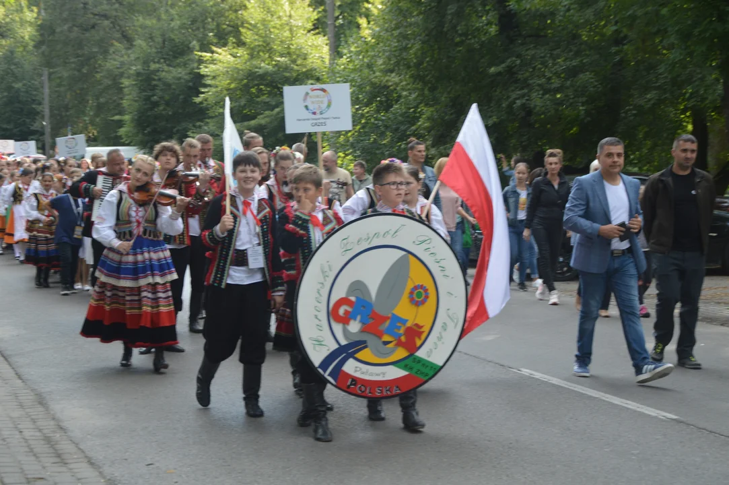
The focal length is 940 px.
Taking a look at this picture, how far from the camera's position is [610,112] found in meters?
20.5

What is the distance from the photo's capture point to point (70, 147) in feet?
80.1

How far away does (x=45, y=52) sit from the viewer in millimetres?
59438

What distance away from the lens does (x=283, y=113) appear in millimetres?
39062

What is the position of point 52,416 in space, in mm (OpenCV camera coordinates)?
(-2156, 1201, 6484)

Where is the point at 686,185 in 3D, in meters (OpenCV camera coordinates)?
(2.75, -0.49, 8.02)

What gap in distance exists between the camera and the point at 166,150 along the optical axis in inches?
332

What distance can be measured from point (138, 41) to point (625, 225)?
43483 mm

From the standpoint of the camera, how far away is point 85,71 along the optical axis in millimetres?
57906

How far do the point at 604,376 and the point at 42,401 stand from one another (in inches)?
173

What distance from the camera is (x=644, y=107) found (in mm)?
18766

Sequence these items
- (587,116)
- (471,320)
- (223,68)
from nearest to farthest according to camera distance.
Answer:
(471,320)
(587,116)
(223,68)

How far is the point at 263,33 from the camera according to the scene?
40688 millimetres

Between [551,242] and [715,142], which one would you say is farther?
[715,142]

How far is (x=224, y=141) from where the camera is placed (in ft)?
20.3

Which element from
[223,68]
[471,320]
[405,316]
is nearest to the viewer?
[405,316]

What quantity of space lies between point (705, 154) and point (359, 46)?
37.7ft

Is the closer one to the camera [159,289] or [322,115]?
[159,289]

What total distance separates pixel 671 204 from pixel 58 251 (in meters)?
10.1

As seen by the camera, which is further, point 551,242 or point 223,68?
point 223,68

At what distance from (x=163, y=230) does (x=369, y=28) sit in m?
22.2

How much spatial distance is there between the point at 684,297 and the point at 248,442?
14.0 feet

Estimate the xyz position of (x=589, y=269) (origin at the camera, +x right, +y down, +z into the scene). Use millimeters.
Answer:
(1802, 219, 7531)
